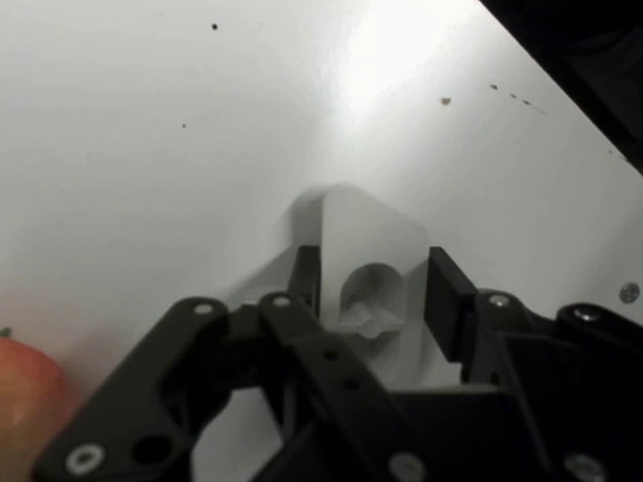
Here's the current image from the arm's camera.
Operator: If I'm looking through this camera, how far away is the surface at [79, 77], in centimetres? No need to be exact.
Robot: 14 centimetres
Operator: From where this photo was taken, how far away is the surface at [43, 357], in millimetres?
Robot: 138 millimetres
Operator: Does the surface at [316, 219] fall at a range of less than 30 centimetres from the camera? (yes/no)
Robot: yes
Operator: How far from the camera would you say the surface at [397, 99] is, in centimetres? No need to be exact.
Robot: 16 centimetres
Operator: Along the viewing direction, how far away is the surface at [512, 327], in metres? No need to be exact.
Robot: 0.12 metres
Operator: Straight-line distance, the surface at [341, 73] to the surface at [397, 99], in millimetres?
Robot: 20 millimetres
